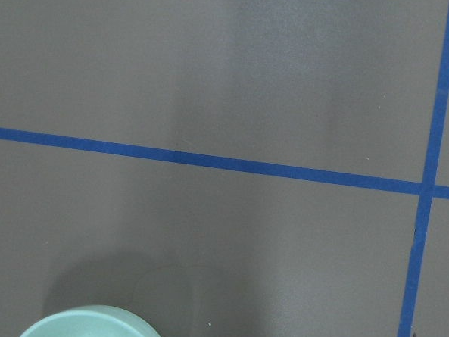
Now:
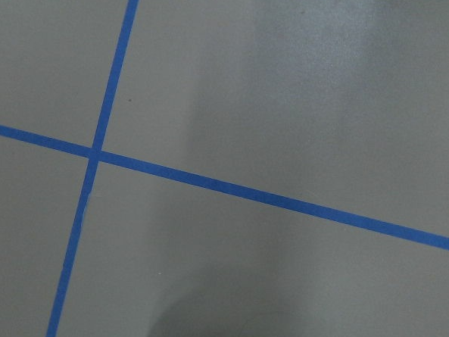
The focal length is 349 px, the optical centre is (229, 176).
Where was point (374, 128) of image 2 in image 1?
[242, 69]
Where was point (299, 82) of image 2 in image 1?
[164, 31]
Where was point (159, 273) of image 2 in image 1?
[47, 243]
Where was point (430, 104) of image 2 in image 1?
[294, 38]
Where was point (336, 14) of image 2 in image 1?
out of view
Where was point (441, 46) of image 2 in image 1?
out of view
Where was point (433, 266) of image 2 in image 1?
[313, 201]
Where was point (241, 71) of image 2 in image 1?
[105, 26]
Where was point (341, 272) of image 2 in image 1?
[225, 218]
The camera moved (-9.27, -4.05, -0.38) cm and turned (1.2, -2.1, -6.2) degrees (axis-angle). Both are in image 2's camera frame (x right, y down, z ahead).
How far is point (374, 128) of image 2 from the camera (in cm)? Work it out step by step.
In image 1: (242, 69)
Lens distortion: small
Corrected for the turn = (242, 69) rotated by (-1.2, 2.1, 6.2) degrees = (266, 79)
Parallax in x = 266 - 374 = -108 px
Pixels from centre = 266 - 229 = 37 px
Depth = (focal length * move right - pixels from centre * move ahead) / parallax = (349 * (-9.27) - 37 * (-0.38)) / (-108) = (-3235.23 - (-14.06)) / (-108) = -3221.17 / (-108) = 29.8 cm
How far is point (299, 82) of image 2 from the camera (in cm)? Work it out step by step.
In image 1: (164, 31)
Lens distortion: small
Corrected for the turn = (164, 31) rotated by (-1.2, 2.1, 6.2) degrees = (193, 35)
Parallax in x = 193 - 299 = -106 px
Pixels from centre = 193 - 229 = -36 px
Depth = (focal length * move right - pixels from centre * move ahead) / parallax = (349 * (-9.27) - (-36) * (-0.38)) / (-106) = (-3235.23 - 13.68) / (-106) = -3248.91 / (-106) = 30.7 cm
